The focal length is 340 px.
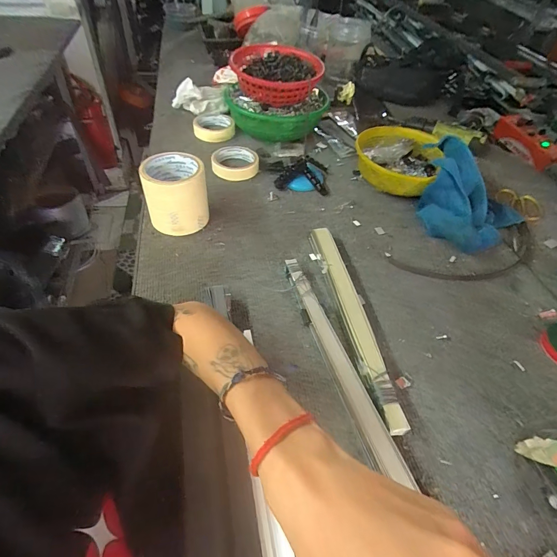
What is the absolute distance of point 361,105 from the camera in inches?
41.61

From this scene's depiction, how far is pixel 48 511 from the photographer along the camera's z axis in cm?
20.0

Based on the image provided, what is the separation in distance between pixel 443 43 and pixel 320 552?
129.6 centimetres

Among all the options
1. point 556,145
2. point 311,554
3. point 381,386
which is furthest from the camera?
point 556,145

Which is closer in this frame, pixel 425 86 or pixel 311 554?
pixel 311 554

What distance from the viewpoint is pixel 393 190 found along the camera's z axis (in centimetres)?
64.5

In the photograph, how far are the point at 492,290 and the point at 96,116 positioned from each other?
171.8 centimetres

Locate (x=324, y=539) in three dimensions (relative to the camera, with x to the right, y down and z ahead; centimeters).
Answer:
(2.0, 11.2, 14.7)

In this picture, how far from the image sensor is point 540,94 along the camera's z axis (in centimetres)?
174.0

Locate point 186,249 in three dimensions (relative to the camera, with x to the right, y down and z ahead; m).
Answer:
(-0.143, -0.045, 0.532)

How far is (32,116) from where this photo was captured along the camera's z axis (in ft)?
3.771

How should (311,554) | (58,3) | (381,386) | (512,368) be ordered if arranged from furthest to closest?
1. (58,3)
2. (512,368)
3. (381,386)
4. (311,554)

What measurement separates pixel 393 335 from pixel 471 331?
0.113m

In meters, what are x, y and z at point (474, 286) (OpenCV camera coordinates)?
(0.302, 0.012, 0.529)

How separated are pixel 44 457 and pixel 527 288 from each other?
0.623 meters

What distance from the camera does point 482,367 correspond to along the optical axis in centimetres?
43.3

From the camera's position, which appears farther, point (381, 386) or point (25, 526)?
point (381, 386)

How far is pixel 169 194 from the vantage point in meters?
0.492

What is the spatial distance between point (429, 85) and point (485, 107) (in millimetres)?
1763

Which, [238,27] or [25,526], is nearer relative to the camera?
[25,526]

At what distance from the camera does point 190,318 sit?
309 millimetres

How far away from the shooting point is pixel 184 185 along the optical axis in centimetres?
48.7

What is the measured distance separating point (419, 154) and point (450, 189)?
160 mm
